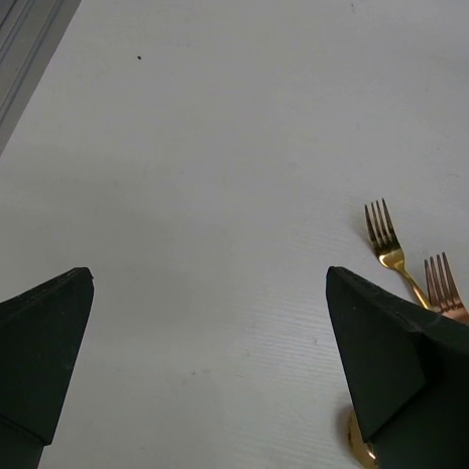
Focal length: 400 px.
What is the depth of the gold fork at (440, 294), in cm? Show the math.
Actual size ≈ 2.4 cm
Edges: (428, 299), (456, 288)
Apparent size = √((456 − 428)² + (299 − 288)²) = 30 px
Distance from the camera = focal length × actual size / apparent size = 400 × 2.4 / 30 = 32.0 cm
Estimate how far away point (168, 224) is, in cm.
31.9
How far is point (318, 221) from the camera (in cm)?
33.1
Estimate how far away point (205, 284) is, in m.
0.300
